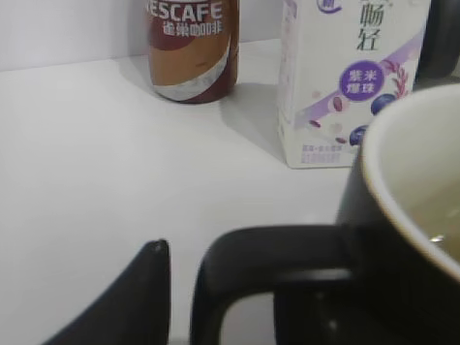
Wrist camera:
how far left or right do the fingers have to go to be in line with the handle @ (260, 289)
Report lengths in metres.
right by 0.007
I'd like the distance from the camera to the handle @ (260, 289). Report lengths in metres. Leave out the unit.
0.091
